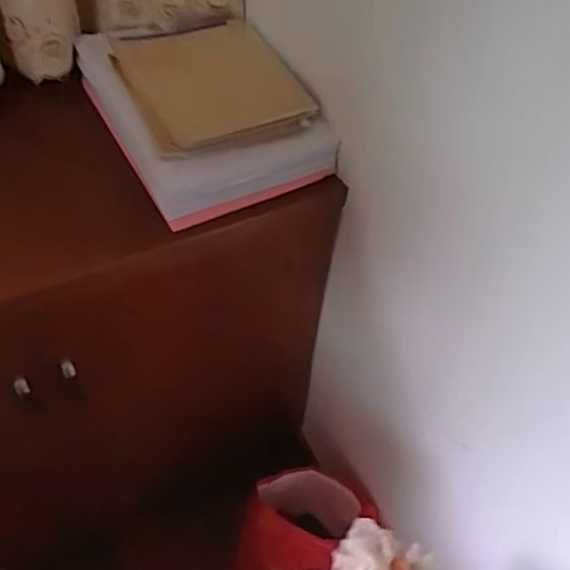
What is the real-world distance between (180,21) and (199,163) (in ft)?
0.75

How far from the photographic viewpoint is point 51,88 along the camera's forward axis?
79.8 cm

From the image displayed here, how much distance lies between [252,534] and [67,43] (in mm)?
761

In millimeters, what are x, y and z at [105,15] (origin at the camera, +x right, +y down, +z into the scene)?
(-227, -340, 817)

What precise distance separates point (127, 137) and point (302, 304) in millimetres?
341

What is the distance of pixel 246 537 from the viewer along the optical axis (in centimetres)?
100.6

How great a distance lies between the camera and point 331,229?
79.9 cm

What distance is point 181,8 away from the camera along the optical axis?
0.78 m

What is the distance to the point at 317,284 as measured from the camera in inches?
34.23

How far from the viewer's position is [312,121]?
0.71 metres

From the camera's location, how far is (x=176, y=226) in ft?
2.27

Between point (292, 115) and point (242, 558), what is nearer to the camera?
point (292, 115)

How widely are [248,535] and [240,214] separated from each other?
571 mm

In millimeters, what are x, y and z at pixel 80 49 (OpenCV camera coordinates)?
(-246, -283, 777)

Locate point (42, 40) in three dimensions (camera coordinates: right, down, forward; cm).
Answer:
(-27.7, -27.9, 73.8)

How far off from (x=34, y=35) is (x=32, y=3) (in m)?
0.03

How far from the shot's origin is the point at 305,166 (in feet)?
2.41

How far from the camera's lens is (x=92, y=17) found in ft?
2.69

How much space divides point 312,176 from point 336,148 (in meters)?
0.04
